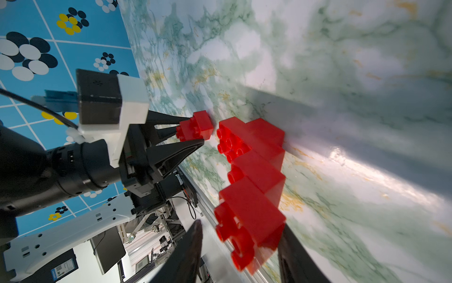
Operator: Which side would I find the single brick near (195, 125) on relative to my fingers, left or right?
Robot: left
